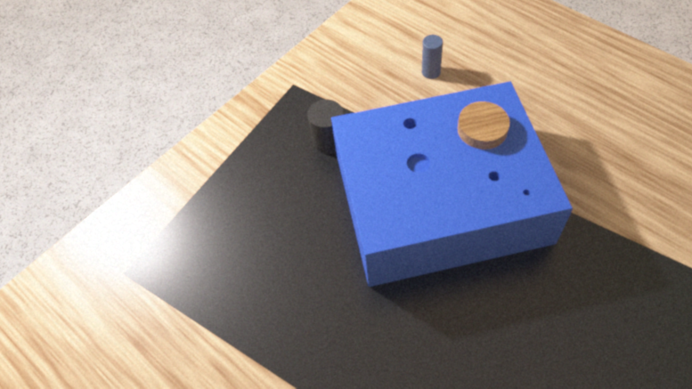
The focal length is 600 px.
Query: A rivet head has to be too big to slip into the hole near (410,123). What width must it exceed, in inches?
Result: 0.4 inches.
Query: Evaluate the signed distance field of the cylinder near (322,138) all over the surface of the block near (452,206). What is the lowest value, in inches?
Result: 0.2 inches.
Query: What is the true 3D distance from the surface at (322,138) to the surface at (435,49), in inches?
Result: 5.3 inches.
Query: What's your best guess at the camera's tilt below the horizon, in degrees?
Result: 58°.
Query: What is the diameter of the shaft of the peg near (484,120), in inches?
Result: 1.6 inches.
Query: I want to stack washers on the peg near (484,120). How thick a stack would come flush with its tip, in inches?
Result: 0.4 inches.
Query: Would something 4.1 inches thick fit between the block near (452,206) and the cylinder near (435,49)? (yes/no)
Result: No.
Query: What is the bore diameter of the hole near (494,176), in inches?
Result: 0.4 inches.
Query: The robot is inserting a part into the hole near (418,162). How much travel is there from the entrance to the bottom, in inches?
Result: 0.2 inches.
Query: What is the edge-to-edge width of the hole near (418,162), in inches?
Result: 0.7 inches.
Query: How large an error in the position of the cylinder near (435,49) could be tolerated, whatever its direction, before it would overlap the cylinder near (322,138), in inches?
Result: 4.0 inches.
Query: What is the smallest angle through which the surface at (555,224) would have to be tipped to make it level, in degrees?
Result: 90°.
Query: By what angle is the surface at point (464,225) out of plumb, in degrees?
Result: 90°.
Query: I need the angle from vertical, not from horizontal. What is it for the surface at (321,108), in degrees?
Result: 90°.
